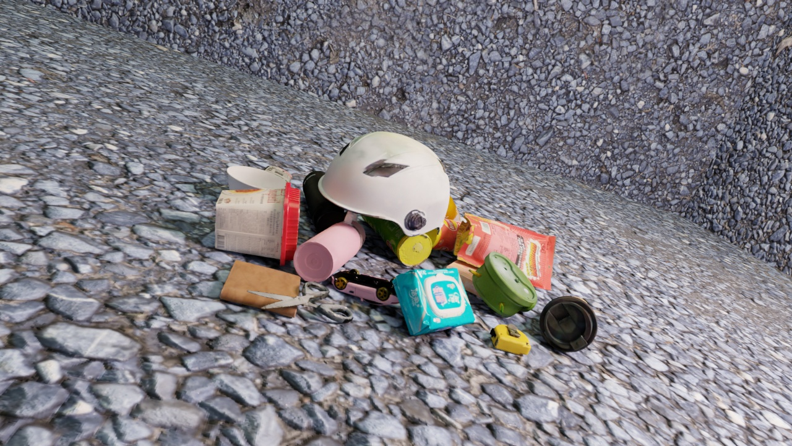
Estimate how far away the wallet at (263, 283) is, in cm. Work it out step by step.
Edge pixels: (221, 290), (296, 308)
Actual span parallel to the image plane: about 10.8 cm
Span in pixels = sqrt((296 - 221)^2 + (308 - 290)^2) = 77 px
Focal length: about 570 px
Distance = focal length * actual span / span in pixels = 570 * 10.8 / 77 = 79.9 cm
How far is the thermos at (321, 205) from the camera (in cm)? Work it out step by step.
Edge pixels: (307, 174), (332, 225)
Actual span parallel to the image plane: about 11.4 cm
Span in pixels = sqrt((332 - 307)^2 + (225 - 174)^2) = 57 px
Distance = focal length * actual span / span in pixels = 570 * 11.4 / 57 = 114.0 cm
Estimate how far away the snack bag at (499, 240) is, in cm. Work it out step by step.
Edge pixels: (456, 237), (552, 263)
Actual span parallel to the image plane: about 20.1 cm
Span in pixels = sqrt((552 - 456)^2 + (263 - 237)^2) = 99 px
Distance = focal length * actual span / span in pixels = 570 * 20.1 / 99 = 115.7 cm
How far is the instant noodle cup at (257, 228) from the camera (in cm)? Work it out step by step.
Edge pixels: (214, 225), (298, 225)
Actual span parallel to the image plane: about 13.3 cm
Span in pixels = 298 - 214 = 84 px
Distance = focal length * actual span / span in pixels = 570 * 13.3 / 84 = 90.2 cm
